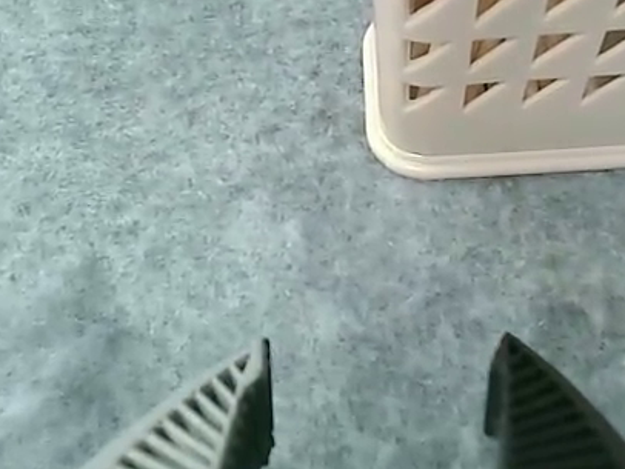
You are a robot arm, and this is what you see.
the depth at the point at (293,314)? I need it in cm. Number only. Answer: 19.0
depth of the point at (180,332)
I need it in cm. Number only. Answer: 19.1
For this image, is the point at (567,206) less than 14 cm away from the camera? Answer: No.
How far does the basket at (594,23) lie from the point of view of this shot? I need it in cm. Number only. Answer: 15.8
